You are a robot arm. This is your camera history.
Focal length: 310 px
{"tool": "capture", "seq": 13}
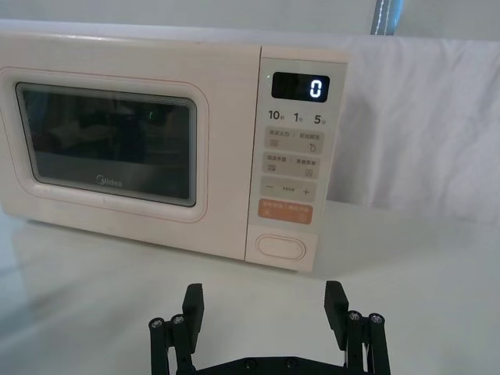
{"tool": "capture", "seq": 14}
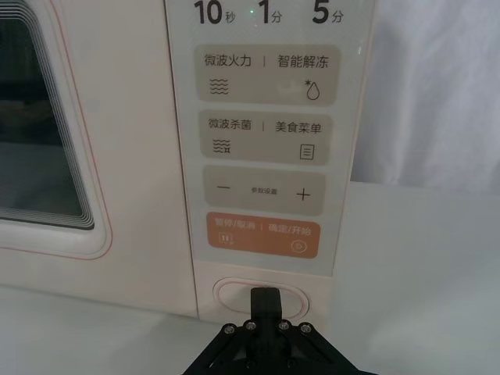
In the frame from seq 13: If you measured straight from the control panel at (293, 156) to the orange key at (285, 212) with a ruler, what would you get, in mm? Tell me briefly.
It comes to 63 millimetres.
